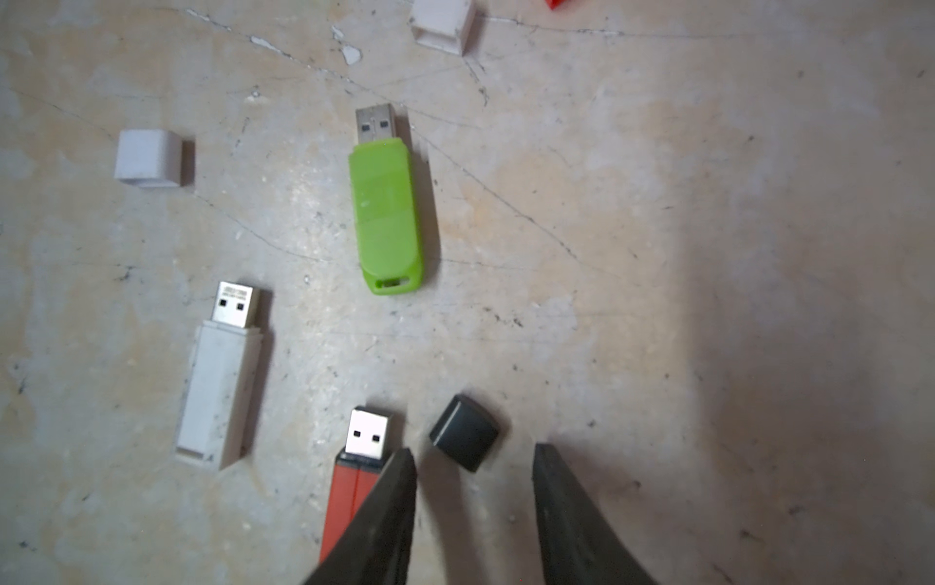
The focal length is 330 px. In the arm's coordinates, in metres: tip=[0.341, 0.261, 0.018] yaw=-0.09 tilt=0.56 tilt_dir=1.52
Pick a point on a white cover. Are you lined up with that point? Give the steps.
White cover: pixel (149, 158)
Where the gripper would land: (473, 470)
Offset right in the image: about -0.107 m
Offset up in the image: about 0.091 m
Image right, in the arm's axes = (cos(yaw), sin(yaw)) = (cos(-0.09), sin(-0.09)) = (0.996, -0.090)
Image up, in the arm's axes = (-sin(yaw), cos(yaw)) = (0.090, 0.996)
Move = offset right * image right + offset up * image up = -0.107 * (0.996, -0.090) + 0.091 * (0.090, 0.996) = (-0.098, 0.100) m
Target = tip + move = (0.341, 0.261) + (-0.098, 0.100) = (0.243, 0.361) m
Distance to move = sqrt((-0.098)^2 + 0.100^2) = 0.140 m
Lined up (within 0.02 m)? 0.140 >= 0.02, so no
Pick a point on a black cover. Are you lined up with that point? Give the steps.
Black cover: pixel (465, 439)
Where the gripper would land: (473, 470)
Offset right in the image: about -0.002 m
Offset up in the image: about 0.009 m
Image right, in the arm's axes = (cos(yaw), sin(yaw)) = (cos(-0.09), sin(-0.09)) = (0.996, -0.090)
Image up, in the arm's axes = (-sin(yaw), cos(yaw)) = (0.090, 0.996)
Move = offset right * image right + offset up * image up = -0.002 * (0.996, -0.090) + 0.009 * (0.090, 0.996) = (-0.001, 0.009) m
Target = tip + move = (0.341, 0.261) + (-0.001, 0.009) = (0.340, 0.270) m
Distance to move = sqrt((-0.001)^2 + 0.009^2) = 0.009 m
Lined up (within 0.02 m)? 0.009 < 0.02, so yes
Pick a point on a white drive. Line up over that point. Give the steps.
White drive: pixel (219, 389)
Where the gripper would land: (473, 470)
Offset right in the image: about -0.079 m
Offset up in the image: about 0.022 m
Image right, in the arm's axes = (cos(yaw), sin(yaw)) = (cos(-0.09), sin(-0.09)) = (0.996, -0.090)
Image up, in the arm's axes = (-sin(yaw), cos(yaw)) = (0.090, 0.996)
Move = offset right * image right + offset up * image up = -0.079 * (0.996, -0.090) + 0.022 * (0.090, 0.996) = (-0.077, 0.029) m
Target = tip + move = (0.341, 0.261) + (-0.077, 0.029) = (0.264, 0.290) m
Distance to move = sqrt((-0.077)^2 + 0.029^2) = 0.082 m
Already lined up (within 0.02 m)? 0.082 >= 0.02, so no
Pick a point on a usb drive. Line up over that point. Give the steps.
Usb drive: pixel (351, 486)
Where the gripper would land: (473, 470)
Offset right in the image: about -0.036 m
Offset up in the image: about -0.004 m
Image right, in the arm's axes = (cos(yaw), sin(yaw)) = (cos(-0.09), sin(-0.09)) = (0.996, -0.090)
Image up, in the arm's axes = (-sin(yaw), cos(yaw)) = (0.090, 0.996)
Move = offset right * image right + offset up * image up = -0.036 * (0.996, -0.090) + (-0.004) * (0.090, 0.996) = (-0.036, -0.001) m
Target = tip + move = (0.341, 0.261) + (-0.036, -0.001) = (0.305, 0.260) m
Distance to move = sqrt((-0.036)^2 + (-0.001)^2) = 0.036 m
Already lined up (within 0.02 m)? 0.036 >= 0.02, so no
